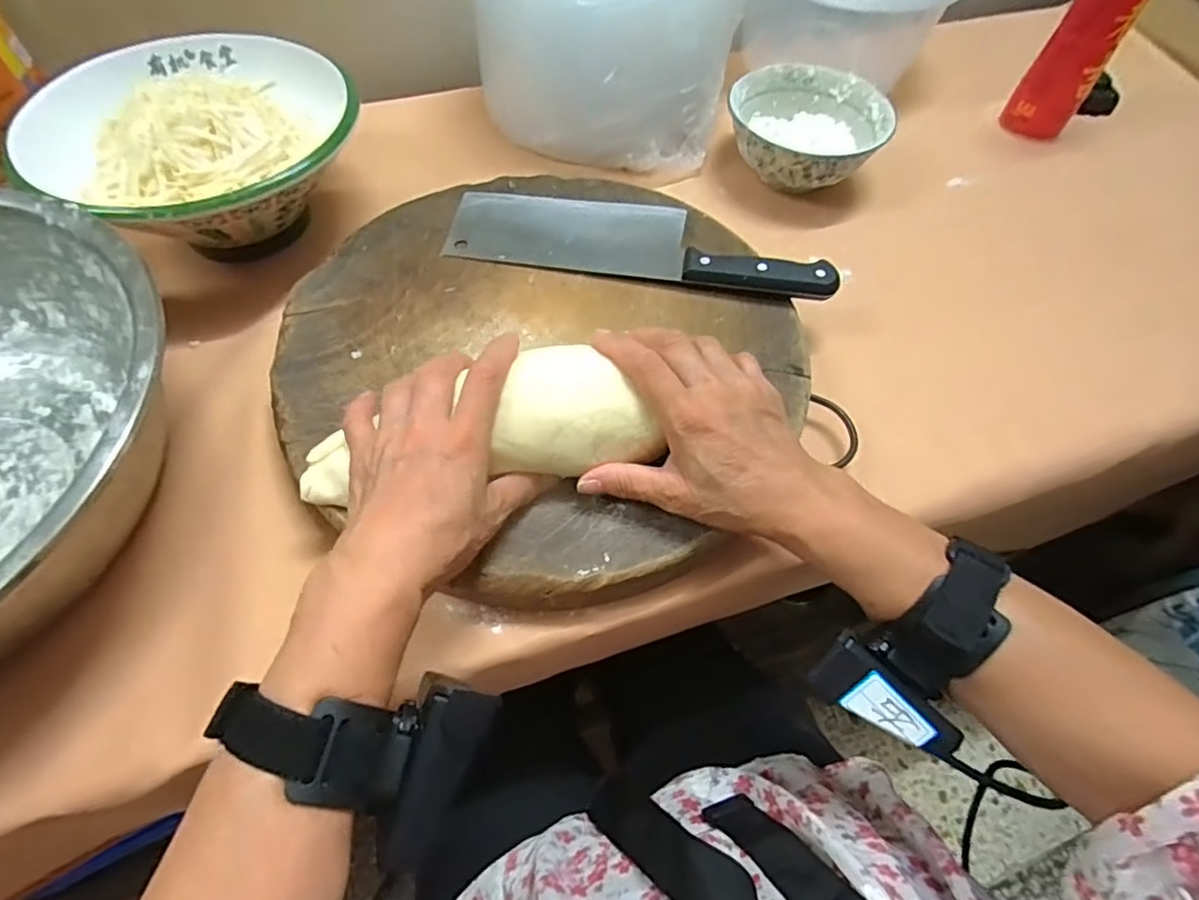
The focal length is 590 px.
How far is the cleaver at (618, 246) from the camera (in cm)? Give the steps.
Edge pixels: (453, 219), (833, 266)
Actual size ≈ 29.6 cm
Size in pixels = √((833 − 453)² + (266 − 219)²) = 383 px
Distance = focal length × actual size ÷ size in pixels = 590 × 29.6 ÷ 383 = 45.6 cm
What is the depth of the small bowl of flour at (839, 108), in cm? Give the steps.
Edge pixels: (732, 123), (897, 123)
Actual size ≈ 15.8 cm
Size in pixels = 897 − 732 = 165 px
Distance = focal length × actual size ÷ size in pixels = 590 × 15.8 ÷ 165 = 56.5 cm
